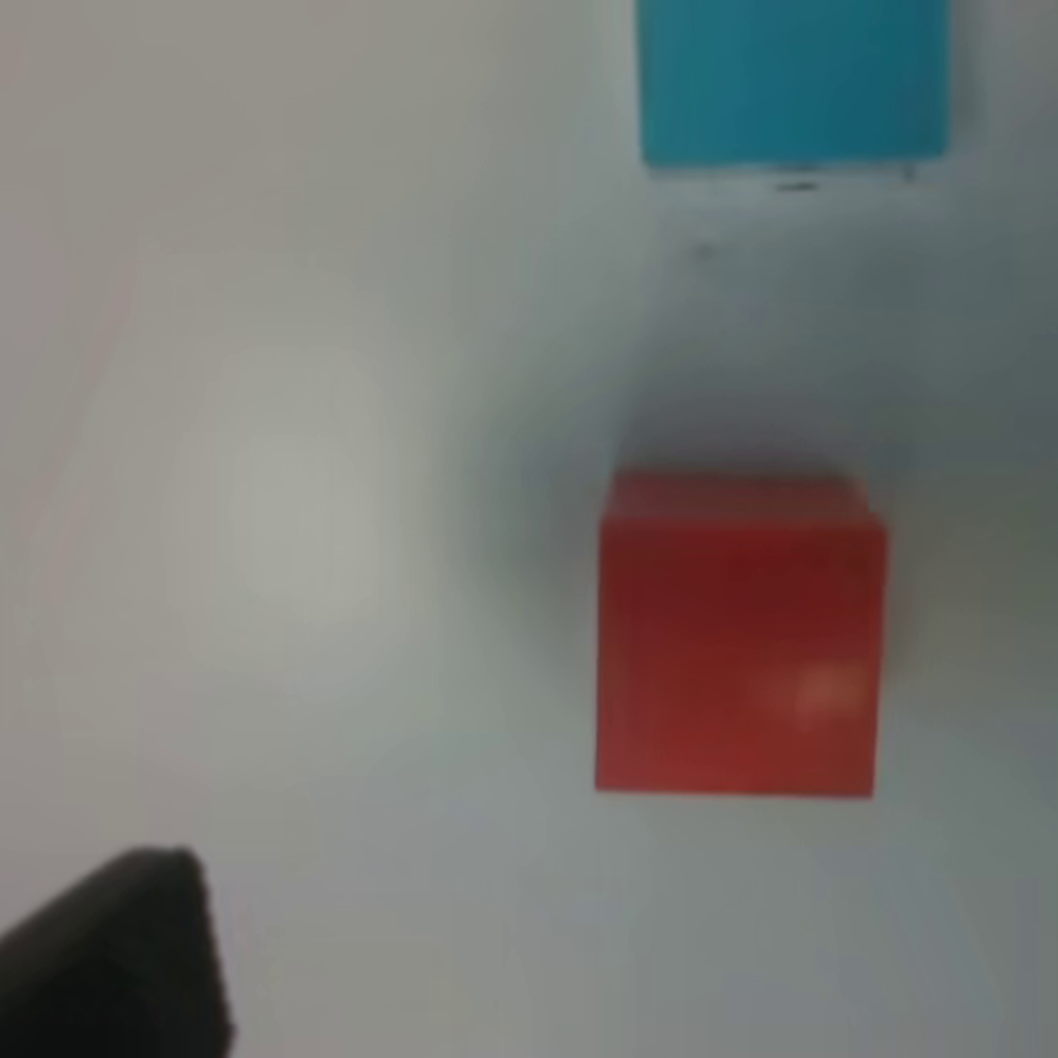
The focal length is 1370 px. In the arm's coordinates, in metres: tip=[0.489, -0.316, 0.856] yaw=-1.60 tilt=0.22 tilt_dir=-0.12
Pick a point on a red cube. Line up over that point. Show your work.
Red cube: pixel (741, 631)
Going straight down, the gripper lands at: (737, 675)
Gap right in the image ≈ 0.001 m
Gap up in the image ≈ 0.006 m
Image right, in the arm's axes = (cos(yaw), sin(yaw)) = (cos(-1.60), sin(-1.60)) = (-0.029, -1.000)
Image up, in the arm's axes = (-sin(yaw), cos(yaw)) = (1.000, -0.029)
Move = gap right * image right + gap up * image up = 0.001 * (-0.029, -1.000) + 0.006 * (1.000, -0.029) = (0.006, -0.001) m
New position = tip + move = (0.489, -0.316) + (0.006, -0.001) = (0.495, -0.317) m
Distance to move = sqrt(0.006^2 + (-0.001)^2) = 0.006 m
Already lined up (within 0.02 m)? 0.006 < 0.02, so yes
